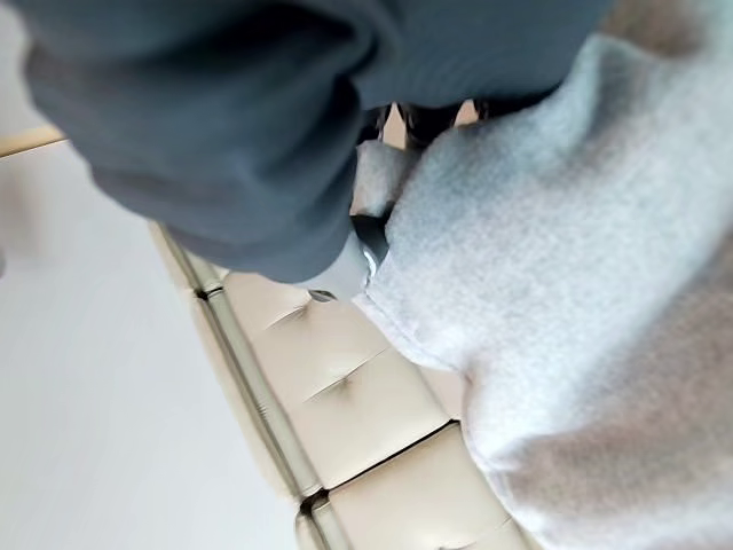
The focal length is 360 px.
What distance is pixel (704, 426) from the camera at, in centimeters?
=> 9.8
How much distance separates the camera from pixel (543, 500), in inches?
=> 4.6
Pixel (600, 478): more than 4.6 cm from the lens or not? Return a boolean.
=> True
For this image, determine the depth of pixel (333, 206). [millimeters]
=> 76
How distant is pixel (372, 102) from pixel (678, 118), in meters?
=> 0.079
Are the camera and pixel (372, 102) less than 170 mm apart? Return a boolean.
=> True
